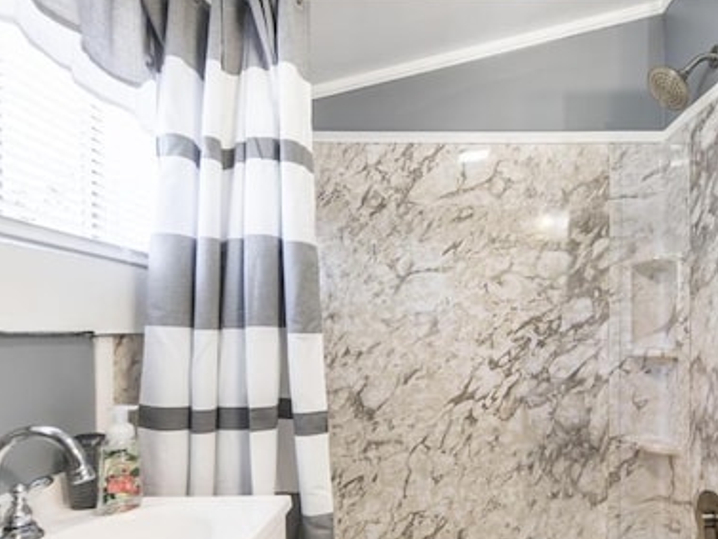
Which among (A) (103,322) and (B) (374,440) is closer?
(A) (103,322)

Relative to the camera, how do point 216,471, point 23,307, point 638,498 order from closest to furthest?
point 23,307 → point 216,471 → point 638,498

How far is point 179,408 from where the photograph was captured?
1.18 metres

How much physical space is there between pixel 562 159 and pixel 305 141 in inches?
42.9

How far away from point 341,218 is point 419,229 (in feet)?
0.99

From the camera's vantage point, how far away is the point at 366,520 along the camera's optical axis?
6.09ft

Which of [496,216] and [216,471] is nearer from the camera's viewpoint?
[216,471]

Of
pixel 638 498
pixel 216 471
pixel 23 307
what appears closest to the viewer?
pixel 23 307

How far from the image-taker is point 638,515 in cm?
164

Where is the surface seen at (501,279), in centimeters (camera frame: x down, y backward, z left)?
(4, -186, -54)

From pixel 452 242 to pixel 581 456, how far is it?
935 millimetres

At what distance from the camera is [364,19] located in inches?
70.8

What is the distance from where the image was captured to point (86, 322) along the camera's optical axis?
115 centimetres

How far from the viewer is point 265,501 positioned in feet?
3.36

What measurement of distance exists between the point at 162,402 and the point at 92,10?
2.65 feet

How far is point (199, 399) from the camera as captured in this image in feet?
3.87

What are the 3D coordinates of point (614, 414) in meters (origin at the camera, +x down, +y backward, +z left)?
(0.53, -1.71, -0.94)

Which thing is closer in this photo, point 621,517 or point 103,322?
point 103,322

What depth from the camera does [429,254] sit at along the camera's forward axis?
1.94 meters

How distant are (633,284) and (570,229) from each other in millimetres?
309

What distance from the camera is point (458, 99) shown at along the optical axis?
2.01m

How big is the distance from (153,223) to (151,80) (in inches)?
14.2

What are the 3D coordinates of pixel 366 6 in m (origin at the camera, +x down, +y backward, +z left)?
(-0.82, -1.73, -0.05)
